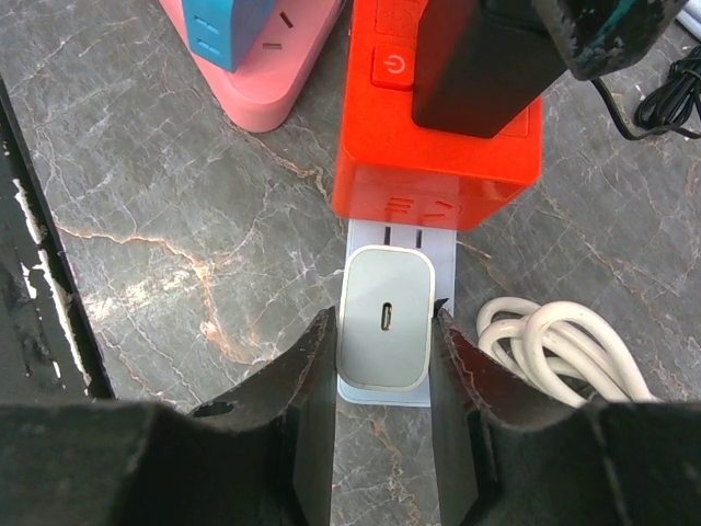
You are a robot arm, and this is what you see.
Give the depth of the red socket cube at [438, 164] relative to the camera.

about 12.8 cm

Between pixel [184, 156] and the red socket cube at [438, 164], how far is it?

about 13.4 cm

What distance separates pixel [184, 156] from the camera?

about 21.8 cm

Is pixel [367, 452] at a shallower depth than pixel [436, 179]? True or false?

false

What's the depth to pixel [613, 298]?

about 21.6 cm

what depth is pixel [238, 137] at

about 22.1 cm

